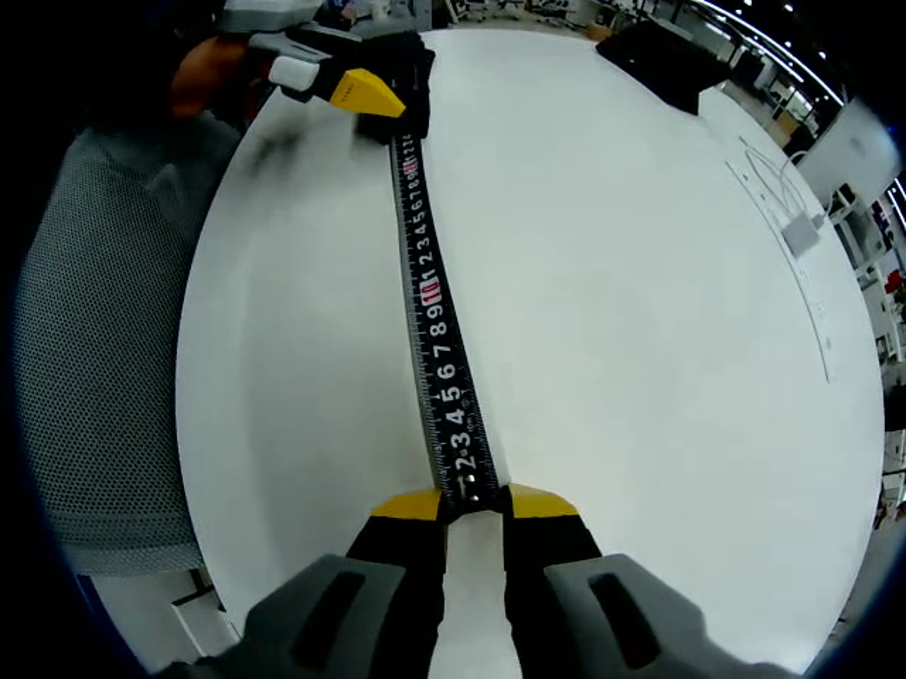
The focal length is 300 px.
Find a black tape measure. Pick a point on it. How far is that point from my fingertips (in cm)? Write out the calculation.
Where the fingertips would meet: pixel (474, 485), depth ≈ 12.5 cm
Black tape measure: pixel (448, 399), depth ≈ 12.6 cm
Forward = object depth − fingertip depth = 12.6 − 12.5 = 0.1 cm
Right of the fingertips ≈ -1.1 cm
Down from the fingertips ≈ -4.0 cm
Straight-line distance = √(forward² + right² + down²) = √(0.1² + (-1.1)² + (-4.0)²) = 4.1 cm
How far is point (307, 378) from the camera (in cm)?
13.9
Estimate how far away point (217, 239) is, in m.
0.17
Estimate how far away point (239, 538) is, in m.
0.11
